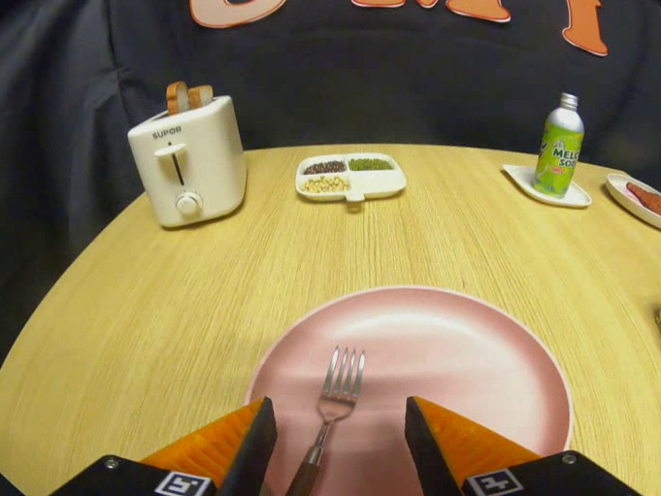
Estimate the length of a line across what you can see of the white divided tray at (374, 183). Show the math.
Physical size ~ 16.3 cm
Opposite edges: (295, 177), (405, 177)
Apparent size = 405 - 295 = 110 px
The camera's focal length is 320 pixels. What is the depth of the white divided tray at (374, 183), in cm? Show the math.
Depth = focal length * physical size / apparent size = 320 * 16.3 / 110 = 47.4 cm
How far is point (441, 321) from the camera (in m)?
0.239
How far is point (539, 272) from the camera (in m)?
0.293
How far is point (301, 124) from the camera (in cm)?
63.8
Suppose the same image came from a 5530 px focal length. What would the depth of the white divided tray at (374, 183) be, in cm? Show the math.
Depth = focal length * physical size / apparent size = 5530 * 16.3 / 110 = 819.4 cm
